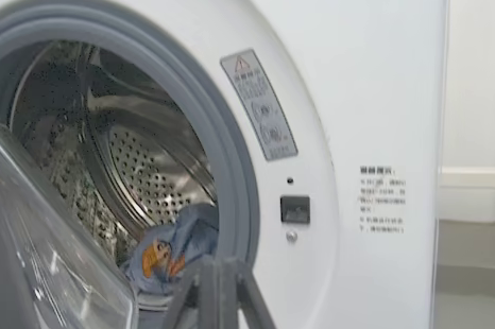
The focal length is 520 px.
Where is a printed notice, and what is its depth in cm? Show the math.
Location: (378, 178)
Opposite edges: (382, 166), (382, 232)
Size in pixels = 232 - 166 = 66 px
Real size ≈ 4.4 cm
Distance = focal length × real size / size in pixels = 520 × 4.4 / 66 = 34.7 cm
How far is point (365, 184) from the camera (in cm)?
33.0
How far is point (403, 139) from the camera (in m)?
0.313
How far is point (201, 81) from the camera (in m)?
0.370
